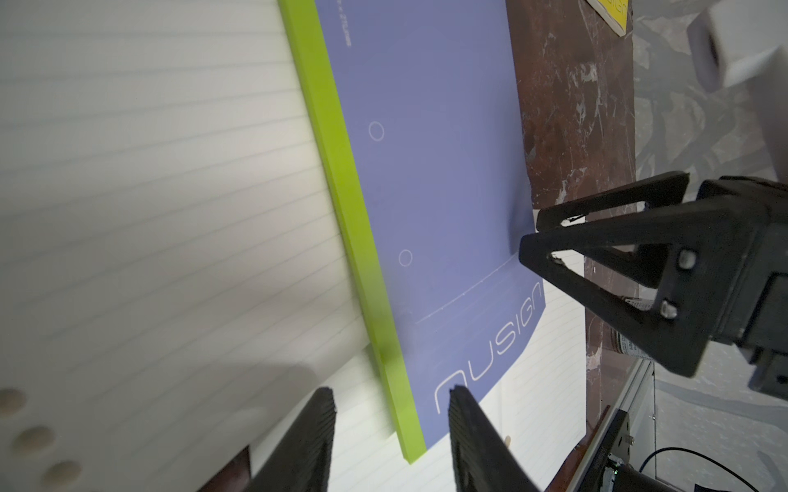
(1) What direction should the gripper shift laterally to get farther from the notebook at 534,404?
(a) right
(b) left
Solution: (b)
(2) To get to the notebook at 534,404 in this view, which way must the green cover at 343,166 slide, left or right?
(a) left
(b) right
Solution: (b)
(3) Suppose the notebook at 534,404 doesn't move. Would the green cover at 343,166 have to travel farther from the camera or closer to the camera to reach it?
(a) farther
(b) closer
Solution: (a)
